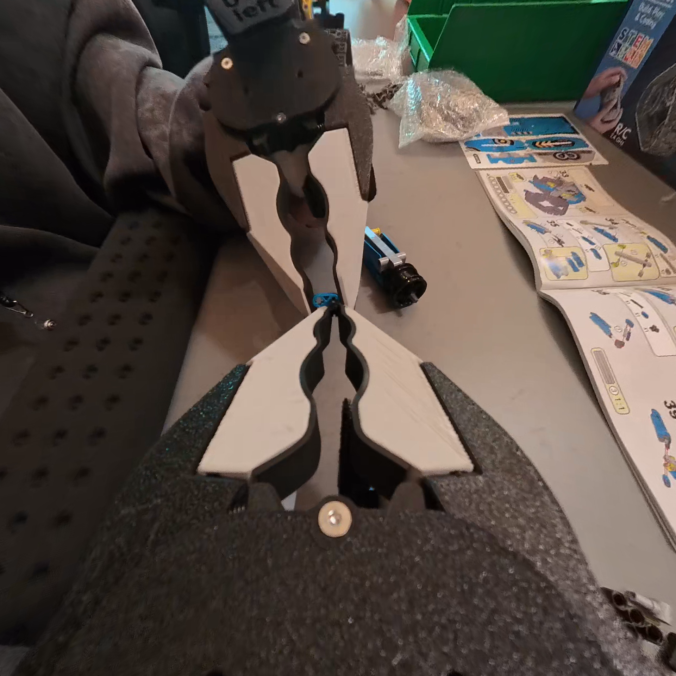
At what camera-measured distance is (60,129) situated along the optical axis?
10.69 inches

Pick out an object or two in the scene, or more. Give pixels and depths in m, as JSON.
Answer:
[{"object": "sticker sheet", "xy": [530, 146], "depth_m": 0.368}, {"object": "black wheel hub", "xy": [406, 283], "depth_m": 0.217}, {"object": "green bin", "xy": [512, 47], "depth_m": 0.371}, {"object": "printed box", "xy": [629, 73], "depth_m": 0.334}]

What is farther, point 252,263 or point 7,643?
point 252,263

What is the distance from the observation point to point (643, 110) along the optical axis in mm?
329

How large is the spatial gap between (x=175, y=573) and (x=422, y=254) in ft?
0.918

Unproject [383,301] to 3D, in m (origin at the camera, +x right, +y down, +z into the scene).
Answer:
(0.040, -0.032, 0.247)

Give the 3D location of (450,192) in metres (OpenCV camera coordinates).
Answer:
(0.128, -0.166, 0.323)

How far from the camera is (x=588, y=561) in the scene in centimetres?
15.5

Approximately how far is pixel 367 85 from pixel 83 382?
0.567 metres

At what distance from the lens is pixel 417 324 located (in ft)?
0.767

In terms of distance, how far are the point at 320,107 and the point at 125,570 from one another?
0.636 feet

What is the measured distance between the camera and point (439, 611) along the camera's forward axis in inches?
1.62

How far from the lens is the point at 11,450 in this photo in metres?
0.166

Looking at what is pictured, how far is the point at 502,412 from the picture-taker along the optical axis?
197mm

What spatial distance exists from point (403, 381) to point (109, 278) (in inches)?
10.31

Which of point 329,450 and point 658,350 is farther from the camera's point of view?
point 658,350

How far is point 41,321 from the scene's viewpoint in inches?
8.94
